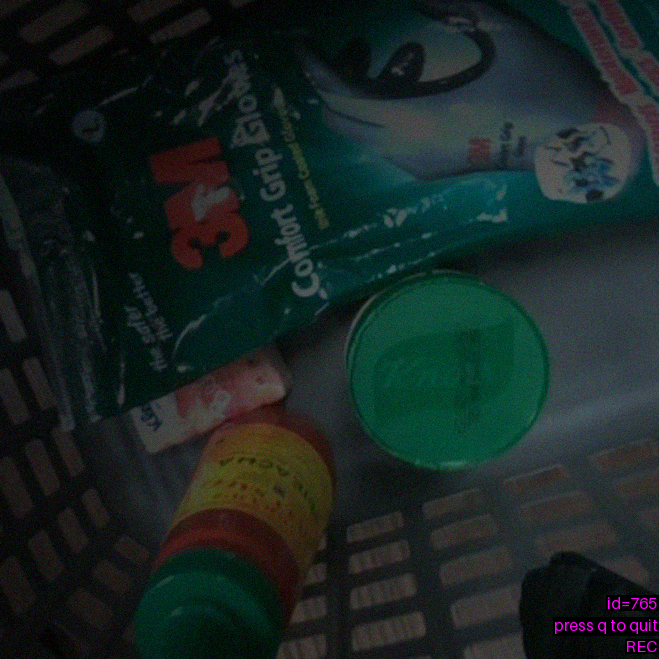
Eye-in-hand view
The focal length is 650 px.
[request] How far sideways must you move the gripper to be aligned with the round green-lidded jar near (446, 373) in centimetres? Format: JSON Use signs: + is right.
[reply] {"right_cm": 7.1}
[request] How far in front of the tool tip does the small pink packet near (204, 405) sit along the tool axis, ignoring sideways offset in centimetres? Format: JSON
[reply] {"result_cm": 18.4}
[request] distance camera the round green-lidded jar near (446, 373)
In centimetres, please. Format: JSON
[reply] {"result_cm": 21.5}
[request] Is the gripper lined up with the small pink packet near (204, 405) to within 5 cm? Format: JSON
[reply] {"result": false}
